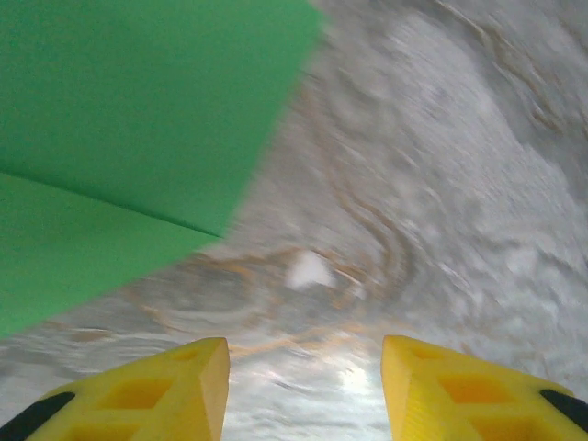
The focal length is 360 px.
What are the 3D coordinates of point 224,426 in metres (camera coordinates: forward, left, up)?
(0.163, 0.034, -0.094)

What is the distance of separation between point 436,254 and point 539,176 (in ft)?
0.268

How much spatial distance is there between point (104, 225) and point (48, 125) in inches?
1.59

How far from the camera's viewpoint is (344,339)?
0.178 meters

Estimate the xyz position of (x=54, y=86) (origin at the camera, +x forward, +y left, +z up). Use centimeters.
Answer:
(12.7, 8.7, 4.8)

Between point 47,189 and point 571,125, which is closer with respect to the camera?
point 47,189

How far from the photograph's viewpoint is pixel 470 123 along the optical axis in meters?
0.187

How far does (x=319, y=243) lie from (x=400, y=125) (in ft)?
0.227

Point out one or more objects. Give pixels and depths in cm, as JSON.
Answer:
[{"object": "green paper", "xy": [118, 118], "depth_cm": 13.5}, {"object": "bare marble table", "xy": [441, 183], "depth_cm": 18.5}]

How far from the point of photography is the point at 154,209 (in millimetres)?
143

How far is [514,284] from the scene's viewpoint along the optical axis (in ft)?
0.689

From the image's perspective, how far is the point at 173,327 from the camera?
5.93 inches

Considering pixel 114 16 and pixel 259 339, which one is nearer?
pixel 114 16

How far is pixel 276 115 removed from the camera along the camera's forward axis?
0.506 feet

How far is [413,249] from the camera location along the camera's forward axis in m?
0.185

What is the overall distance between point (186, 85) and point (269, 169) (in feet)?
0.154

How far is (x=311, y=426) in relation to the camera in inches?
6.98

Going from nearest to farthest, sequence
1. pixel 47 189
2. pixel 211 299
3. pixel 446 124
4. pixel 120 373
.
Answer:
pixel 120 373 < pixel 47 189 < pixel 211 299 < pixel 446 124
